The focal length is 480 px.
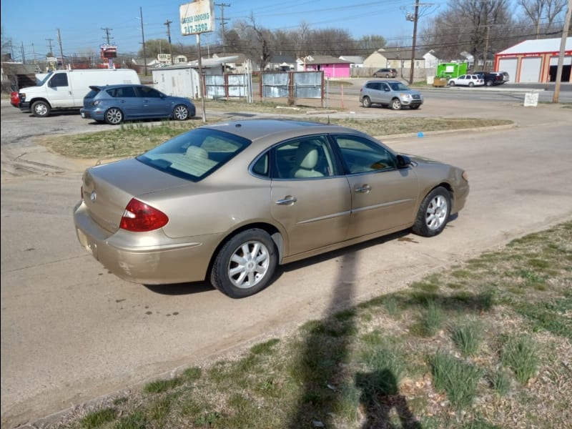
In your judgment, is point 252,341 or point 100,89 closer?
point 252,341

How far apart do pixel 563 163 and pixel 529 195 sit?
13.6 feet

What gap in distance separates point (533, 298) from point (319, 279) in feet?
6.37

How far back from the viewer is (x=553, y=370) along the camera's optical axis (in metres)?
3.23

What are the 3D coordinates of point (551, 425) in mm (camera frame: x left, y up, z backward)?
(-1550, -1233, -2799)

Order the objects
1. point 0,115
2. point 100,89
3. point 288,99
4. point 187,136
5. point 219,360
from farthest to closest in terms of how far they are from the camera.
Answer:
1. point 288,99
2. point 100,89
3. point 187,136
4. point 219,360
5. point 0,115

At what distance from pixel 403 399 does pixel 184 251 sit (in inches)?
78.1

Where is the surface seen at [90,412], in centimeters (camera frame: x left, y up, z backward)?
(112, -114, -276)

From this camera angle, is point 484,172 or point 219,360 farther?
point 484,172

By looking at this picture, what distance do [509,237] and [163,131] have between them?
1170 centimetres

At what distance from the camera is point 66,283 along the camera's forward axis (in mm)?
4555

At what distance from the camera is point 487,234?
6.25 m

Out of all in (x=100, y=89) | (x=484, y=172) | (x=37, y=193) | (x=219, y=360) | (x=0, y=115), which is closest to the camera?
(x=0, y=115)

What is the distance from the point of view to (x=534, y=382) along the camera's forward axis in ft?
10.3

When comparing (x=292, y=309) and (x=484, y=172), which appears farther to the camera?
(x=484, y=172)

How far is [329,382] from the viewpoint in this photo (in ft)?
10.0

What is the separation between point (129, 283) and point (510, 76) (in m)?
74.6

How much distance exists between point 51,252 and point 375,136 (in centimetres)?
1135

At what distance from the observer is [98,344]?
11.6 ft

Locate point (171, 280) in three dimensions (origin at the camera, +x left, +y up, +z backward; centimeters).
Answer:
(94, -54, -395)

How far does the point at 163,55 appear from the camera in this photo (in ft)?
224

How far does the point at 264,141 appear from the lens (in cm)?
451

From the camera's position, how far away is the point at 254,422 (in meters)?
2.67
